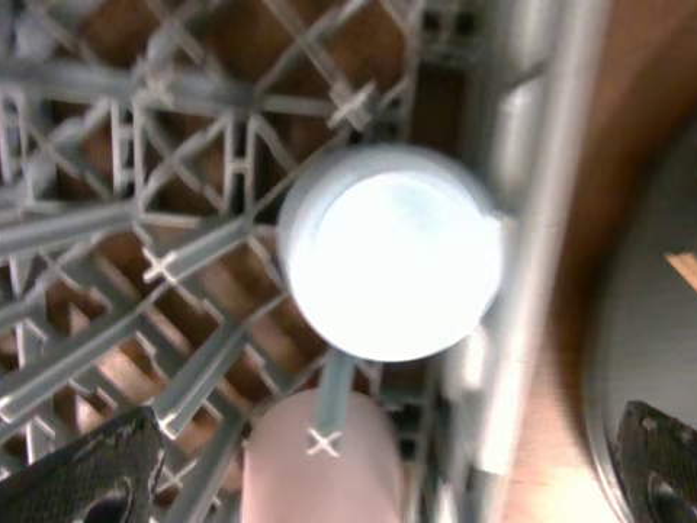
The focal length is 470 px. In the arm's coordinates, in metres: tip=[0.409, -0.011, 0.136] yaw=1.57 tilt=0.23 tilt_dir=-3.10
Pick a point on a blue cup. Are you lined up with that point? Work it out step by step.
Blue cup: at (389, 252)
Where the gripper would land: (391, 354)
Gap right in the image ≈ -0.001 m
Gap up in the image ≈ 0.029 m
Image right, in the arm's axes = (cos(yaw), sin(yaw)) = (cos(1.57), sin(1.57)) = (0.001, 1.000)
Image up, in the arm's axes = (-sin(yaw), cos(yaw)) = (-1.000, 0.001)
Move = gap right × image right + gap up × image up = -0.001 × (0.001, 1.000) + 0.029 × (-1.000, 0.001) = (-0.029, -0.001) m
Target = tip + move = (0.409, -0.011) + (-0.029, -0.001) = (0.380, -0.012) m
Length of the move = √((-0.029)² + (-0.001)²) = 0.029 m
Lined up (within 0.02 m)? 0.029 ≥ 0.02, so no
